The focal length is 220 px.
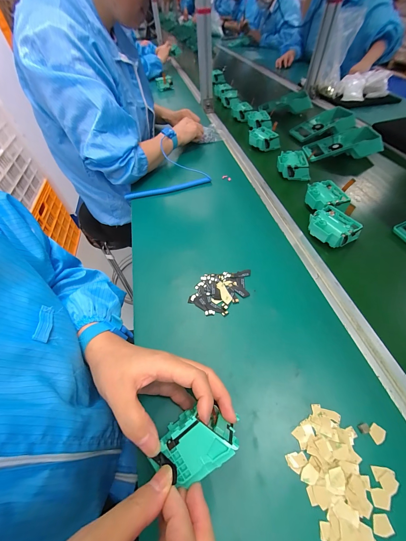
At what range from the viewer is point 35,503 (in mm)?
163

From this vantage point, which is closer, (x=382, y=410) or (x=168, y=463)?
(x=168, y=463)

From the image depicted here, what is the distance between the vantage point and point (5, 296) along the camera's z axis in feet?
0.650

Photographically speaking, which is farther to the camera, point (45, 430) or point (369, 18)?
point (369, 18)

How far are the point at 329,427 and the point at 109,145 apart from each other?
0.601 m

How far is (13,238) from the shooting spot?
220mm

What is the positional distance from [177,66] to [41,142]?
1.002 metres

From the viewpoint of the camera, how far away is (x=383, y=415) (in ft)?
0.813

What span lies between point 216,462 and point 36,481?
0.138 meters

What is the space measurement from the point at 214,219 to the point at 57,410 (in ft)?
1.454

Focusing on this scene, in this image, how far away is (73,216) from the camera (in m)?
1.470

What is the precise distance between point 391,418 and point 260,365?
0.490 ft

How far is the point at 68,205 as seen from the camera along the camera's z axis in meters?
1.356

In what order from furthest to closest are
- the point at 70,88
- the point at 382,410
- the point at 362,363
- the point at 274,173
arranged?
the point at 274,173 > the point at 70,88 > the point at 362,363 > the point at 382,410

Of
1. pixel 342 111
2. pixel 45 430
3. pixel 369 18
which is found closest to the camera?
pixel 45 430

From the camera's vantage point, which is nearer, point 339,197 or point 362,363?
point 362,363

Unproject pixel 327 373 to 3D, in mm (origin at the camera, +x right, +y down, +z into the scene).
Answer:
(160, 133, 277)

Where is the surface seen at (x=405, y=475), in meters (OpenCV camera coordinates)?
(0.204, 0.206, 0.217)

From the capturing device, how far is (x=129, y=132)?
491 millimetres

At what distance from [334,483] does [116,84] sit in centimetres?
73.5

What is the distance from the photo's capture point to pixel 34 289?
22.2 centimetres

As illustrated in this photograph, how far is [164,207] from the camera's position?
532 millimetres

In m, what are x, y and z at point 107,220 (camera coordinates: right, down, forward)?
(-0.300, -0.158, 0.675)
